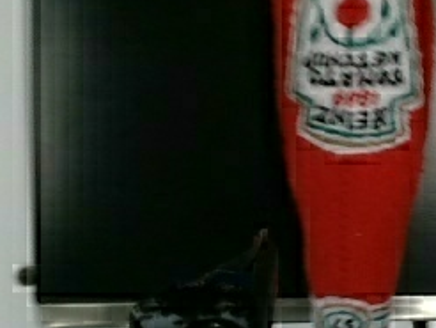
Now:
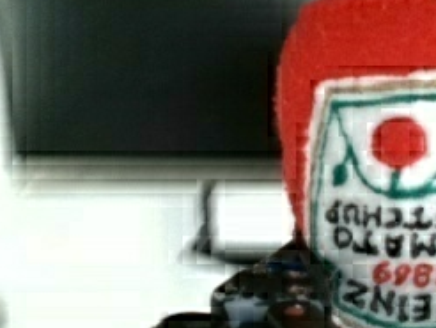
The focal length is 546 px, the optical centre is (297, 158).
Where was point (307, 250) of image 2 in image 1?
on the gripper
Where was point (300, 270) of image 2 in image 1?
on the gripper
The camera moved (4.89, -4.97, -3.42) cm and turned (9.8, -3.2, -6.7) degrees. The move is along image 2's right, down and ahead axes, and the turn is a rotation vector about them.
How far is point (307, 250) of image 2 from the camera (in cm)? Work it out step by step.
Same point in image 1: it moves with the camera, so can't triangulate
Estimated depth ~ 14.5 cm
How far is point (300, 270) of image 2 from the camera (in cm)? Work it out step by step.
Same point in image 1: it moves with the camera, so can't triangulate
Estimated depth ~ 13.4 cm
